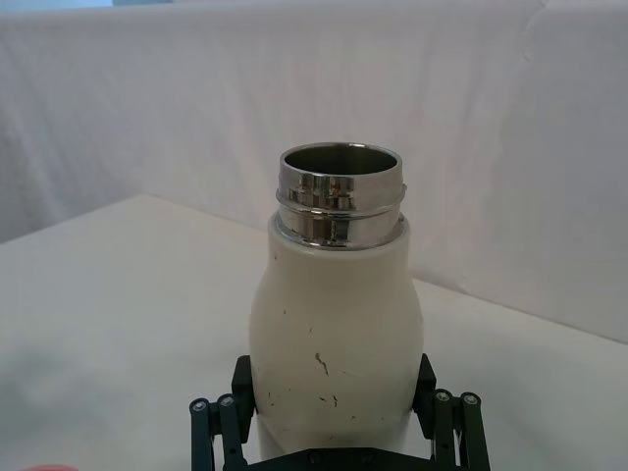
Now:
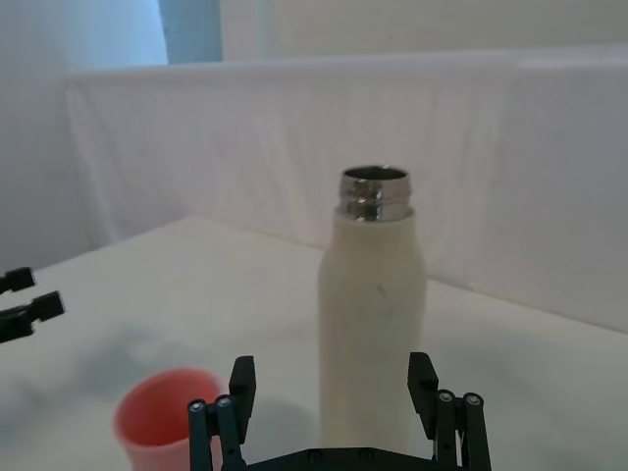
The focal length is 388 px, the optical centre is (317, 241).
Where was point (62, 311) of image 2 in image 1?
out of view
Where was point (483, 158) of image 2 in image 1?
[488, 134]
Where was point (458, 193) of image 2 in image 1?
[454, 178]
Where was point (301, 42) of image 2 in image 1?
out of view
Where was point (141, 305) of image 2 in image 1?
[55, 318]
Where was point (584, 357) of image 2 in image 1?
[605, 390]
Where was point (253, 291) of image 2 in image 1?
[199, 297]
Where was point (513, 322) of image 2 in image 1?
[515, 338]
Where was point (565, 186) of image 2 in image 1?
[594, 174]
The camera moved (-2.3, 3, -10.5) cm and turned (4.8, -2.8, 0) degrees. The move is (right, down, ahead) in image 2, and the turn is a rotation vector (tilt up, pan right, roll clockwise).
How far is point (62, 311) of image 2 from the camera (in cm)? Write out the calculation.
In image 1: out of view, so can't triangulate
Depth ~ 31.0 cm
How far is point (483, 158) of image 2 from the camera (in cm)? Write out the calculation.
In image 1: (488, 134)
Lens distortion: small
Corrected for the turn = (488, 134) rotated by (-4.8, 2.8, 0) degrees = (508, 166)
Parallax in x = 508 - 483 = 25 px
Pixels from centre = 508 - 317 = 191 px
Depth = (focal length * move right - pixels from centre * move ahead) / parallax = (388 * (-2.3) - 191 * (-10.5)) / 25 = (-892.4 - (-2005.5)) / 25 = 1113.1 / 25 = 44.5 cm
